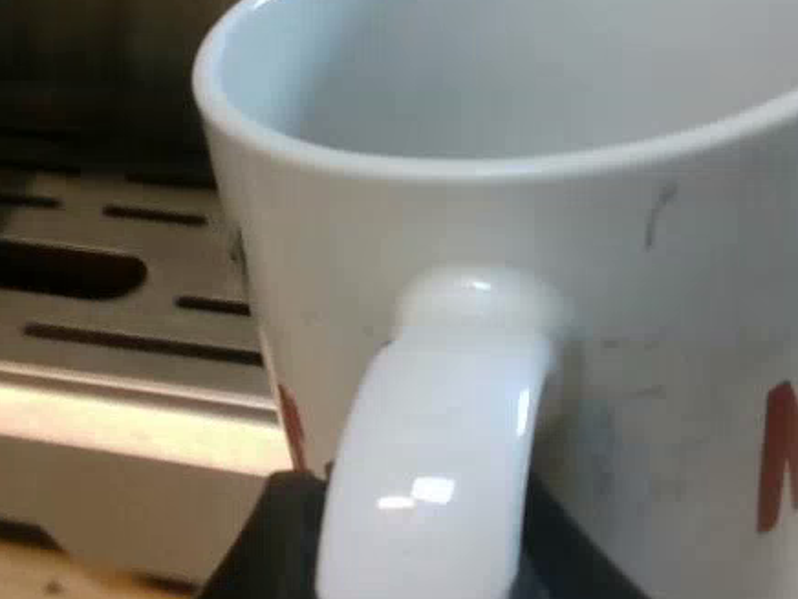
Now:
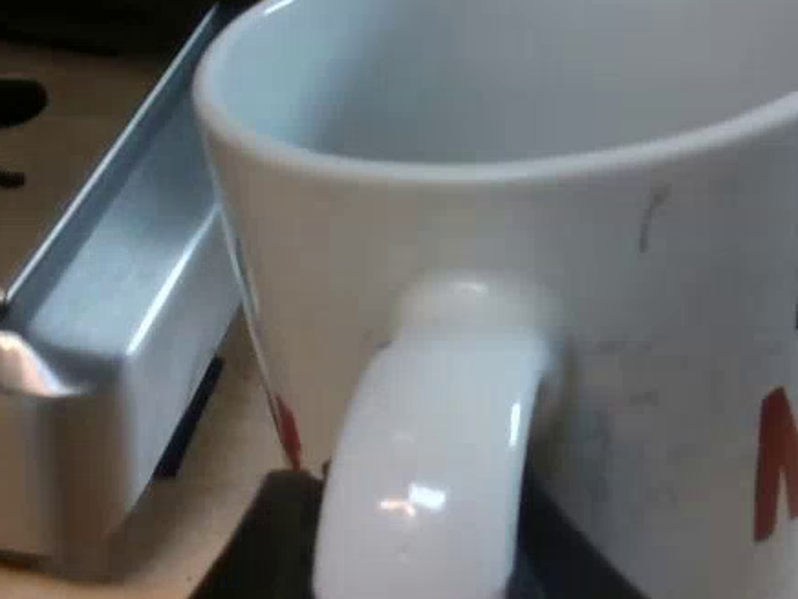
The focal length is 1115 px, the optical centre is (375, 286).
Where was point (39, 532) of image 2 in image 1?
out of view
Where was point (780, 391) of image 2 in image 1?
moved
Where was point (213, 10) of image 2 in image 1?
hidden
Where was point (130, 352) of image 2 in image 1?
hidden
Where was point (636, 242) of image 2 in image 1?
moved
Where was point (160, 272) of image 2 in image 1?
hidden
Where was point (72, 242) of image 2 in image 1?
hidden
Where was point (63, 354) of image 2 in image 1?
hidden
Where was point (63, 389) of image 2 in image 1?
hidden
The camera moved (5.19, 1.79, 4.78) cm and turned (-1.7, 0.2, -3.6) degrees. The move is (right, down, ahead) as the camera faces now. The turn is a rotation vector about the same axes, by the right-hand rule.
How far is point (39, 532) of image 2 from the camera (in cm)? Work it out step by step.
Match in image 1: out of view, so can't triangulate
Estimated depth ≈ 20.7 cm
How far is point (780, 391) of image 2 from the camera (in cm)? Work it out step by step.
Match in image 1: it moved, so can't triangulate
Estimated depth ≈ 12.5 cm
